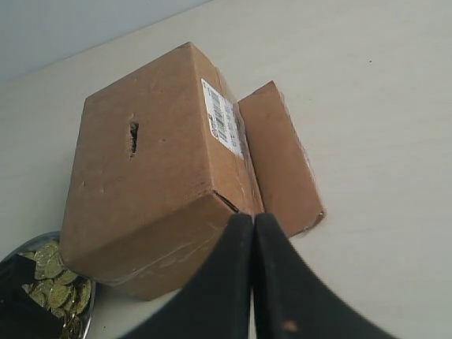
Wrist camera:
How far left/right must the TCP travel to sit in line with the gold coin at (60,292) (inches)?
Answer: 7.5in to the left
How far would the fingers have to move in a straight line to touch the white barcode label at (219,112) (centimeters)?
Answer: ~23.2cm
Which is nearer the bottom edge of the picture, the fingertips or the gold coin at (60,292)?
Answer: the gold coin at (60,292)
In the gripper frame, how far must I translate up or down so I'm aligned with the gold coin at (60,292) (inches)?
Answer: 8.5in down
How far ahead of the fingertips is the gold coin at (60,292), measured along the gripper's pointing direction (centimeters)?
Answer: ~21.8cm
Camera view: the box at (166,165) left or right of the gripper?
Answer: left
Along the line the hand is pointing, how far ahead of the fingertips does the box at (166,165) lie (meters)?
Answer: ~0.167m
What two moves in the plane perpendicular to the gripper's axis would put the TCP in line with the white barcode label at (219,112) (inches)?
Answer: 1.0in to the left, 1.2in down
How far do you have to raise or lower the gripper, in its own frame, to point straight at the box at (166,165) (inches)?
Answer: 2.1in down
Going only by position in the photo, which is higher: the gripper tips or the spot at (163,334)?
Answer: the gripper tips
